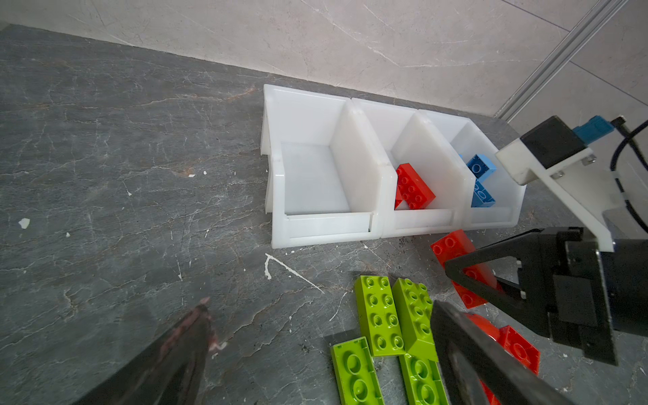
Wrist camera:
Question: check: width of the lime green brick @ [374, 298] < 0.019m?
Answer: No.

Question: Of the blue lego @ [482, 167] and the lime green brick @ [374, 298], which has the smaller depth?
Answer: The lime green brick.

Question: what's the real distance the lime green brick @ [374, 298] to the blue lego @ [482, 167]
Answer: 0.275m.

